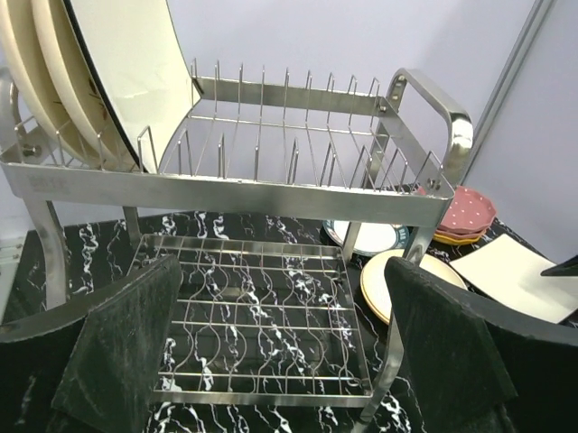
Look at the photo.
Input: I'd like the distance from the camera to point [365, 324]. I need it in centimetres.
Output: About 62.7 centimetres.
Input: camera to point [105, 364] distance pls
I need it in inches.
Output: About 3.3 inches.
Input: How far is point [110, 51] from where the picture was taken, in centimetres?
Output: About 26.4 centimetres.
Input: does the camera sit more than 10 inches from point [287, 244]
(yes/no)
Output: Yes.
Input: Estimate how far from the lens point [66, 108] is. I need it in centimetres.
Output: About 25.2 centimetres.
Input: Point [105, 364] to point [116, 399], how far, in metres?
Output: About 0.013 metres.
